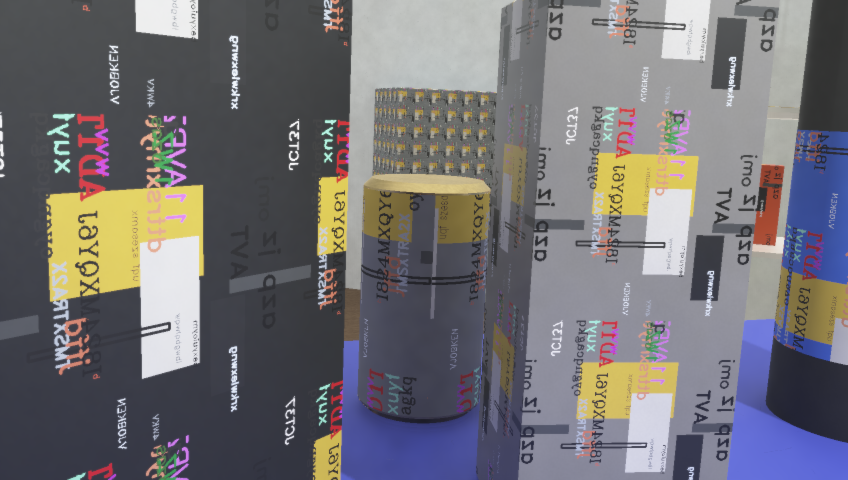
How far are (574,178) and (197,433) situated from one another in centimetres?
14.4

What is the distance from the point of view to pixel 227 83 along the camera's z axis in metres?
0.236

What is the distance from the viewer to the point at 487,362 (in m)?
0.327

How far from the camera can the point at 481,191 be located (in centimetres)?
39.2

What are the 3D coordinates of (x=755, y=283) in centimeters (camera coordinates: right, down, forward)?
(138.1, 18.1, 327.9)

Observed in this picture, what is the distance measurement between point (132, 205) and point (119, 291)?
0.024m

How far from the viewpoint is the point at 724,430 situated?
0.916ft

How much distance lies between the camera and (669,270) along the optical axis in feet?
0.875

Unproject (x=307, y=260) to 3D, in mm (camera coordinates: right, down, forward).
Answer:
(-40, 7, 273)

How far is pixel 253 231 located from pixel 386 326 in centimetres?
15.3

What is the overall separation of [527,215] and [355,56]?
11.673 ft

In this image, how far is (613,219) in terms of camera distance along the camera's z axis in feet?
0.857

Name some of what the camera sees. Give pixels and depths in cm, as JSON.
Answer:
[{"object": "can", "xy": [422, 295], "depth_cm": 38.5}]

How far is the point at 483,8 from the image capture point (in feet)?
11.415

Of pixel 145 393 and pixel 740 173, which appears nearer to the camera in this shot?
pixel 145 393

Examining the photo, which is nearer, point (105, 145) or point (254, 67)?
point (105, 145)

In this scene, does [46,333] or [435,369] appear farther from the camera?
[435,369]

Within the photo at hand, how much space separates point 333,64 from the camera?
271 millimetres
